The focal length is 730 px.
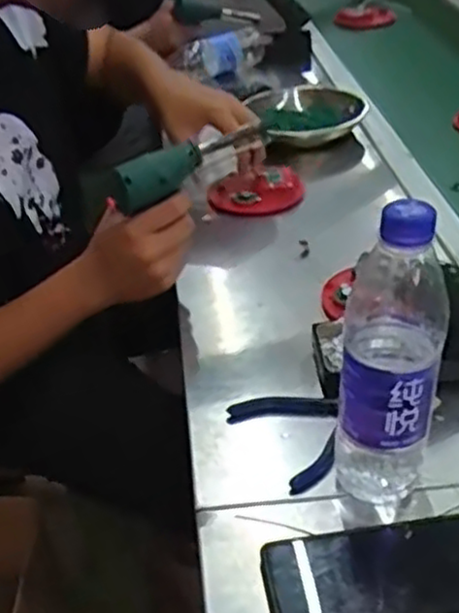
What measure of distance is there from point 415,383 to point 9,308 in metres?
0.465

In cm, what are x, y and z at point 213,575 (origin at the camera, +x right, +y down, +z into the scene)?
(-1.1, 18.7, 49.3)

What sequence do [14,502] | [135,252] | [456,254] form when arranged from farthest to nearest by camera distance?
[14,502] > [456,254] > [135,252]

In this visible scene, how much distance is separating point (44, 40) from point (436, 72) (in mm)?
1031

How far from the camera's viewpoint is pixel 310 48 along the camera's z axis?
1.504 m

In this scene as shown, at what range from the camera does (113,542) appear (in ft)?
3.996

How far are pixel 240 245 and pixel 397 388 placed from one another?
537mm

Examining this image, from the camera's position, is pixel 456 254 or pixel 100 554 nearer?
pixel 456 254

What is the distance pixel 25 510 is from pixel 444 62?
1314 mm

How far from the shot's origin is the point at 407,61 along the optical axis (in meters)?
1.698

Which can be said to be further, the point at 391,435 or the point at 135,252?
the point at 135,252

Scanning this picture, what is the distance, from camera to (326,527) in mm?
516

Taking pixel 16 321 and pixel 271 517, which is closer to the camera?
pixel 271 517

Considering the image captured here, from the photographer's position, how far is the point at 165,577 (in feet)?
4.021

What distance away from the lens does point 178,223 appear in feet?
2.418

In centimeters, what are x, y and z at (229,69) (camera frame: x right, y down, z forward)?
(-0.3, -44.4, 142.2)

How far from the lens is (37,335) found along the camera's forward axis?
31.03 inches

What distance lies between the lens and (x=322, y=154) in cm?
114.3

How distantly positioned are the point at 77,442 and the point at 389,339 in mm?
469

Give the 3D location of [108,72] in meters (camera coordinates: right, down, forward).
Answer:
(-0.188, -0.358, 1.139)

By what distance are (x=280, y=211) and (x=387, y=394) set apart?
0.516m

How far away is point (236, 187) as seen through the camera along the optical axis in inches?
39.30

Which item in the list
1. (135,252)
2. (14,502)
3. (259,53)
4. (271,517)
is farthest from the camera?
(259,53)
